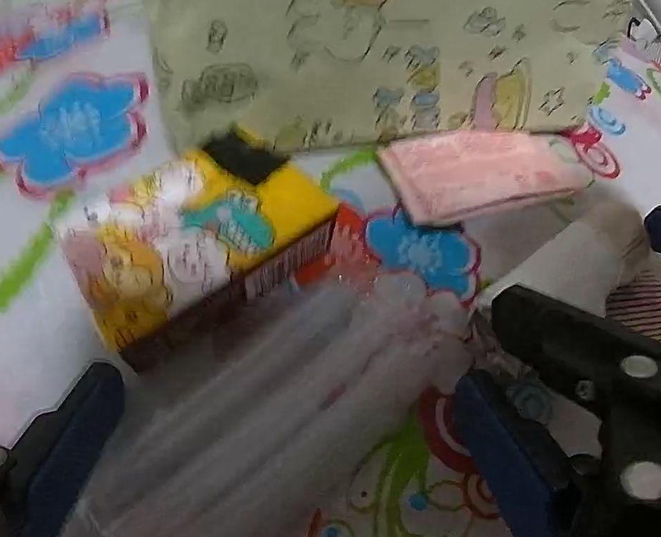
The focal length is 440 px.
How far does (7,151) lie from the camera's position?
0.523ft

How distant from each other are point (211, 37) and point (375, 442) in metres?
0.122

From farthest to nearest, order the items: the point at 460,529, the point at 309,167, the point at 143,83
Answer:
the point at 143,83 > the point at 309,167 > the point at 460,529

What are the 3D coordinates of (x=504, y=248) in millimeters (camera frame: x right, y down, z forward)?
(64, -7, 152)

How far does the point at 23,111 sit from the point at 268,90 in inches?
5.94

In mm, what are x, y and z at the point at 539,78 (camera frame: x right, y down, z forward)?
(91, -79, 158)

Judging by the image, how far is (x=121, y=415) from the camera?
0.101 meters

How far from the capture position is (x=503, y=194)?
156 mm

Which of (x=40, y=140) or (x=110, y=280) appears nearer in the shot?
(x=110, y=280)

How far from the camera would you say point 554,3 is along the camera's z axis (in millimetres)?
125

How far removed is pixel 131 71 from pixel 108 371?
0.177m

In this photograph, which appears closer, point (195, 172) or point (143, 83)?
point (195, 172)

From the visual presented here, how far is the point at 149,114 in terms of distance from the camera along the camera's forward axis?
0.180 m

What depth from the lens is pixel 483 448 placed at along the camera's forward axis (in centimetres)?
8.9

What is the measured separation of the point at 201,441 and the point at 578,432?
11.3cm

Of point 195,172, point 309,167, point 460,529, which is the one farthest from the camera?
point 309,167

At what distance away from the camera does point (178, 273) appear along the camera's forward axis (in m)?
0.106

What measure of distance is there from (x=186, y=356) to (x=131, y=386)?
0.018 meters

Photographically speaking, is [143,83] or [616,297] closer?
[616,297]

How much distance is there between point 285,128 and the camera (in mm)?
149

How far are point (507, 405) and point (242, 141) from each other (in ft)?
0.358

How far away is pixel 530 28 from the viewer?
0.441ft

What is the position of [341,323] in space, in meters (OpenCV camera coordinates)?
(0.003, 0.016, 0.130)
